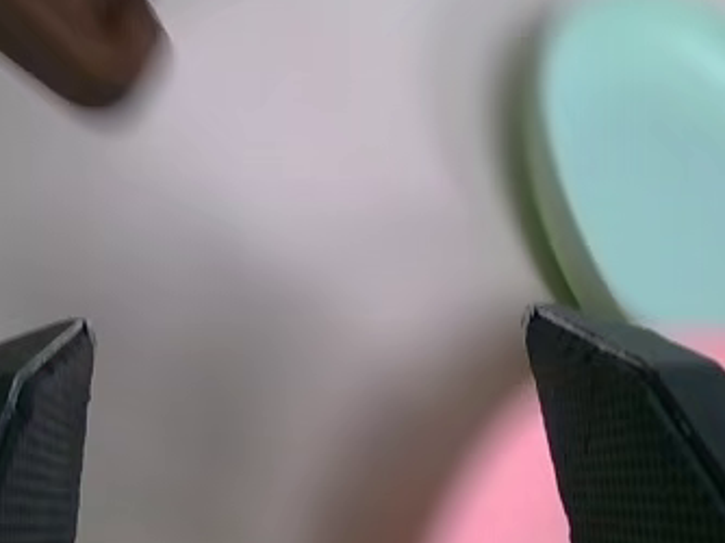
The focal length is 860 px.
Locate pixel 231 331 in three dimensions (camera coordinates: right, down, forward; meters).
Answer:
(-0.030, 0.014, 0.194)

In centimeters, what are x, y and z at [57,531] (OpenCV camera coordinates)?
(-2.9, 2.5, 7.8)

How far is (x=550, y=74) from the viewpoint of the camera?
28.8 cm

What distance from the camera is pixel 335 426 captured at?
198 mm

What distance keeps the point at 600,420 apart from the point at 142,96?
15.8 centimetres

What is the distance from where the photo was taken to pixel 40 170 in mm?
186

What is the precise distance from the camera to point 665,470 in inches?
2.94

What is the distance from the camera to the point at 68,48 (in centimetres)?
18.6

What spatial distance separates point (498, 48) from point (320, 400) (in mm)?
158

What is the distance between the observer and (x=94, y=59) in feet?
0.615

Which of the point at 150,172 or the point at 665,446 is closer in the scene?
the point at 665,446

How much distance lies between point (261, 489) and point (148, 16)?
112mm

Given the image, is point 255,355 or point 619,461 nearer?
point 619,461

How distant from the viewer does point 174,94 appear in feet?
0.712

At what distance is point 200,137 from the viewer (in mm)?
216

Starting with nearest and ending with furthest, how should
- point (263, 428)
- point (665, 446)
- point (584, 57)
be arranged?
point (665, 446), point (263, 428), point (584, 57)

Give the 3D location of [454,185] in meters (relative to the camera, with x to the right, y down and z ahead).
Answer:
(0.026, -0.025, 0.259)

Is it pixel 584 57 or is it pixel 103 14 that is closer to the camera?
pixel 103 14

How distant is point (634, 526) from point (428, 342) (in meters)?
0.146

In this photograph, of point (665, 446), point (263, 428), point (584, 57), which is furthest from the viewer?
point (584, 57)

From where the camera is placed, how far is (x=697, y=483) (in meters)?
0.070

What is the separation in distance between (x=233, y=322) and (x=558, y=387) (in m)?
0.109

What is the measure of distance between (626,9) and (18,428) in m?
0.312
